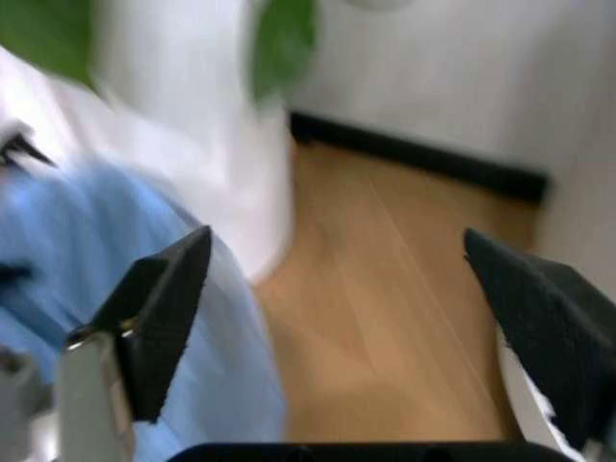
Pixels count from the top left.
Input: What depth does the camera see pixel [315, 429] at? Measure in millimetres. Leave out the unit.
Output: 470
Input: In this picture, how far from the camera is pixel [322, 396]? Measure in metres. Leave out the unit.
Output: 0.498
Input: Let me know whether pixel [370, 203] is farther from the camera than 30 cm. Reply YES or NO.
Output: YES
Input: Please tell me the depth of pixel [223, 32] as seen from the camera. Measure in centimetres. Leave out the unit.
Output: 37.8
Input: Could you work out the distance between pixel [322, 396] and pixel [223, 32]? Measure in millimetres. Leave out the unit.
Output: 421
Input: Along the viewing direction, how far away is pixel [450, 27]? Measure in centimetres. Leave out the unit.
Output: 63.1
